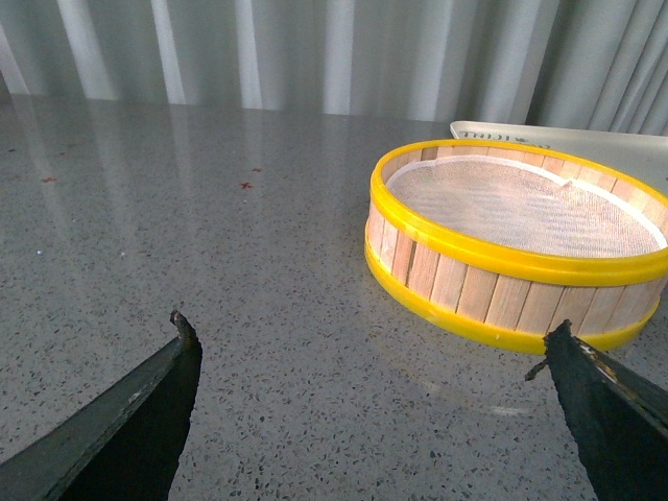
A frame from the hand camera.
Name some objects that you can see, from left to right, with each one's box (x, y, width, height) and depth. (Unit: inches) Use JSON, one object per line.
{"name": "round wooden yellow-rimmed tray", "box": [365, 140, 303, 214], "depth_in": 9.4}
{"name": "white rectangular tray", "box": [450, 121, 218, 74], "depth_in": 24.3}

